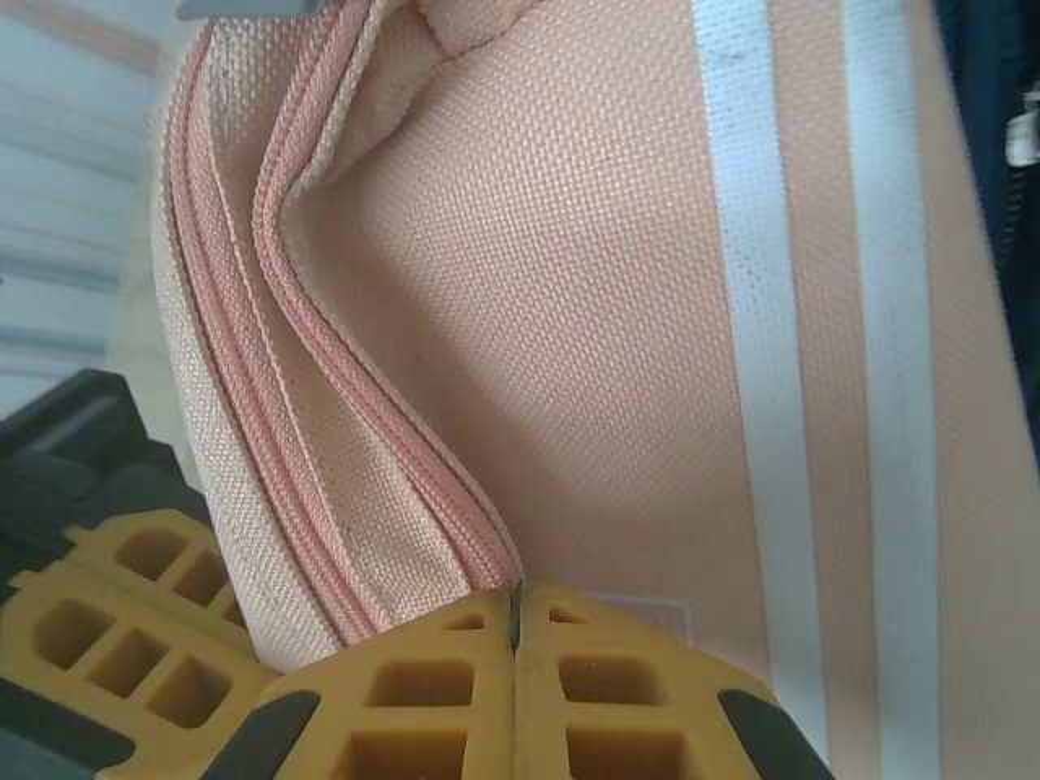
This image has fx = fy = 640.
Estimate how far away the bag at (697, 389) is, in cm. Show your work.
True size ≈ 12.0 cm
Opposite edges: (179, 389), (1016, 389)
Size in pixels = 1016 - 179 = 837 px
Depth = focal length × true size / size in pixels = 640 × 12.0 / 837 = 9.2 cm
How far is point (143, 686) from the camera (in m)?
0.108
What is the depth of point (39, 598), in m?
0.112
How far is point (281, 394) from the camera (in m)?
0.093
